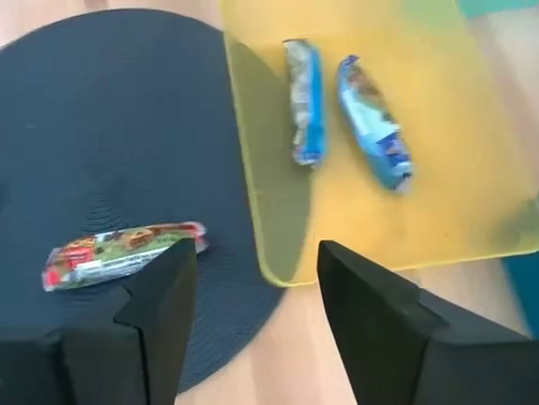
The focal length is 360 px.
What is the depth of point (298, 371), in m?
0.27
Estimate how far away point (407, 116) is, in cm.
32.8
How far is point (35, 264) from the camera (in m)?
0.31
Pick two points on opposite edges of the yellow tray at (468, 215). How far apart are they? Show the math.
True span ≈ 23.8 cm
Opposite edges: (242, 145), (501, 108)
Apparent span = √((501 − 242)² + (145 − 108)²) = 262 px
